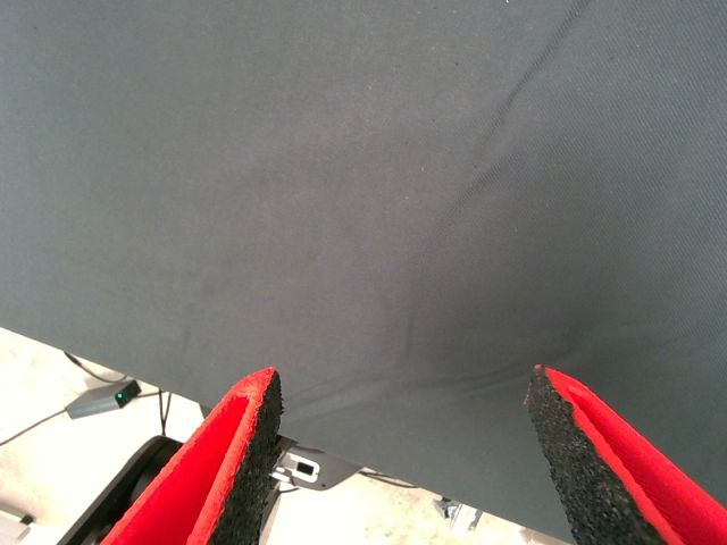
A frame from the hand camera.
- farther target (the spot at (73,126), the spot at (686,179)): The spot at (73,126).
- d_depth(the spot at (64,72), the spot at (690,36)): 5.3 cm.
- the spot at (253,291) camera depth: 23.3 cm.
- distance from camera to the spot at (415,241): 20.9 cm.
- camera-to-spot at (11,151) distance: 23.7 cm.
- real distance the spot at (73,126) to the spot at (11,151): 4.5 cm.
